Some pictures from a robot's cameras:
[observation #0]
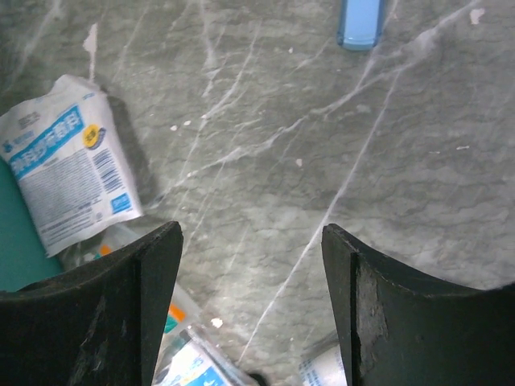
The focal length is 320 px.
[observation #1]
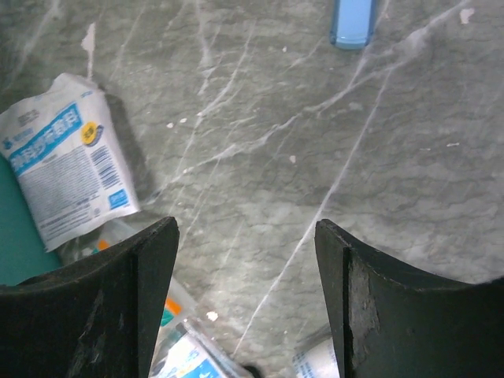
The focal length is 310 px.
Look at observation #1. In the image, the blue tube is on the right.
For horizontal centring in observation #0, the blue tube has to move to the left.
